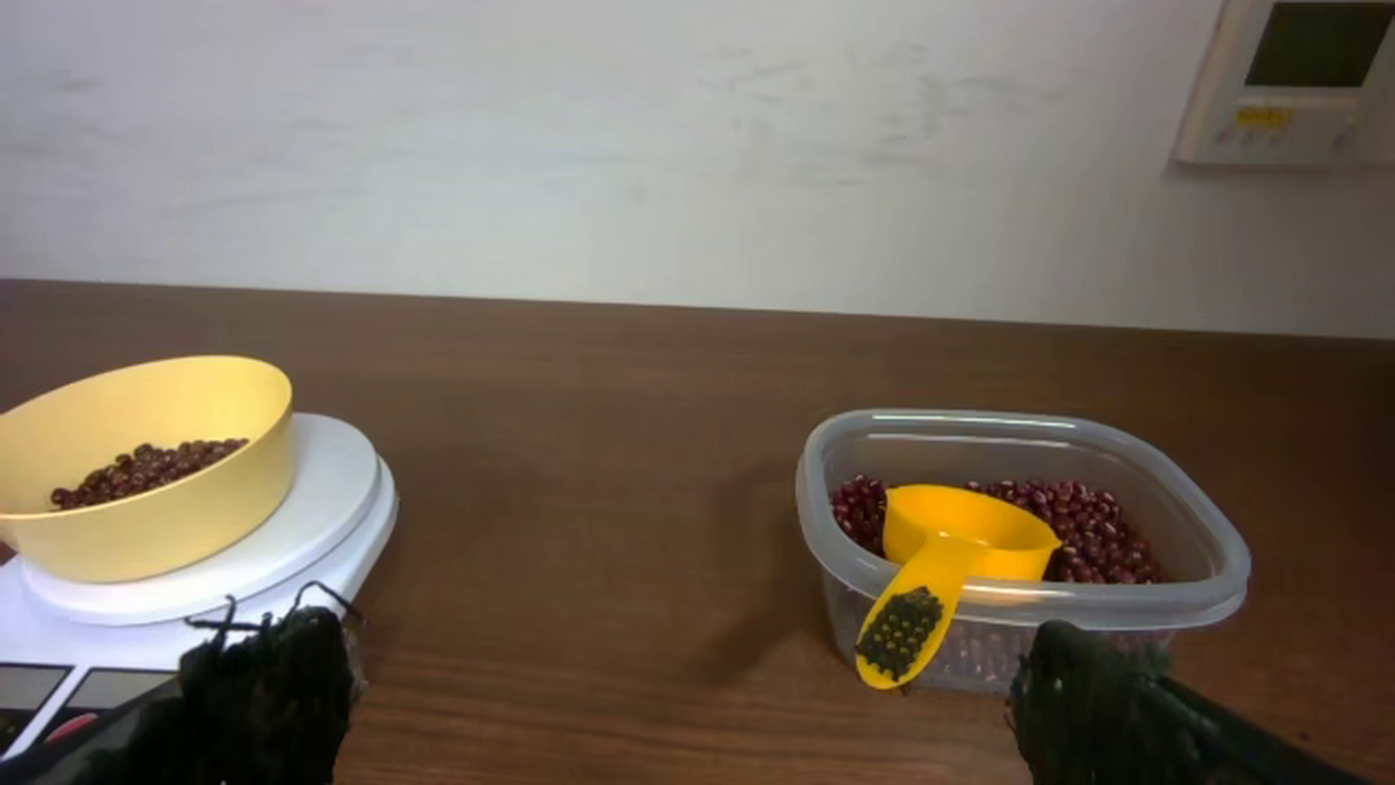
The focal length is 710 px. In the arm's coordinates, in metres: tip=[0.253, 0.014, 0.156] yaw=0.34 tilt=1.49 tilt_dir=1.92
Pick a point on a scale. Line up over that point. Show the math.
Scale: pixel (94, 635)
Spot straight below the gripper: below the image
Offset right in the image ≈ -0.234 m
Offset up in the image ≈ 0.123 m
Image right, in the arm's axes = (cos(yaw), sin(yaw)) = (cos(0.34), sin(0.34)) = (0.943, 0.333)
Image up, in the arm's axes = (-sin(yaw), cos(yaw)) = (-0.333, 0.943)
Move = offset right · image right + offset up · image up = -0.234 · (0.943, 0.333) + 0.123 · (-0.333, 0.943) = (-0.262, 0.038) m
Goal = tip + move = (0.253, 0.014) + (-0.262, 0.038) = (-0.009, 0.052) m
Length of the move = √((-0.262)² + 0.038²) = 0.265 m
Lined up to begin with (within 0.02 m)? 0.265 ≥ 0.02, so no
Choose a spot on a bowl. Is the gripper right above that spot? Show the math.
Bowl: pixel (186, 400)
Spot straight below the gripper: below the image
Offset right in the image ≈ -0.251 m
Offset up in the image ≈ 0.230 m
Image right, in the arm's axes = (cos(yaw), sin(yaw)) = (cos(0.34), sin(0.34)) = (0.943, 0.333)
Image up, in the arm's axes = (-sin(yaw), cos(yaw)) = (-0.333, 0.943)
Move = offset right · image right + offset up · image up = -0.251 · (0.943, 0.333) + 0.230 · (-0.333, 0.943) = (-0.313, 0.133) m
Goal = tip + move = (0.253, 0.014) + (-0.313, 0.133) = (-0.060, 0.147) m
Length of the move = √((-0.313)² + 0.133²) = 0.340 m
Lined up (within 0.02 m)? 0.340 ≥ 0.02, so no
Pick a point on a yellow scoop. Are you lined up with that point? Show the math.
Yellow scoop: pixel (938, 554)
Spot straight below the gripper: below the image
Offset right in the image ≈ 0.084 m
Offset up in the image ≈ 0.122 m
Image right, in the arm's axes = (cos(yaw), sin(yaw)) = (cos(0.34), sin(0.34)) = (0.943, 0.333)
Image up, in the arm's axes = (-sin(yaw), cos(yaw)) = (-0.333, 0.943)
Move = offset right · image right + offset up · image up = 0.084 · (0.943, 0.333) + 0.122 · (-0.333, 0.943) = (0.039, 0.143) m
Goal = tip + move = (0.253, 0.014) + (0.039, 0.143) = (0.292, 0.157) m
Length of the move = √(0.039² + 0.143²) = 0.148 m
Lined up (within 0.02 m)? 0.148 ≥ 0.02, so no
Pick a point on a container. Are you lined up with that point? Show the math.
Container: pixel (947, 448)
Spot straight below the gripper: below the image
Offset right in the image ≈ 0.118 m
Offset up in the image ≈ 0.213 m
Image right, in the arm's axes = (cos(yaw), sin(yaw)) = (cos(0.34), sin(0.34)) = (0.943, 0.333)
Image up, in the arm's axes = (-sin(yaw), cos(yaw)) = (-0.333, 0.943)
Move = offset right · image right + offset up · image up = 0.118 · (0.943, 0.333) + 0.213 · (-0.333, 0.943) = (0.040, 0.240) m
Goal = tip + move = (0.253, 0.014) + (0.040, 0.240) = (0.293, 0.254) m
Length of the move = √(0.040² + 0.240²) = 0.243 m
Lined up (within 0.02 m)? 0.243 ≥ 0.02, so no
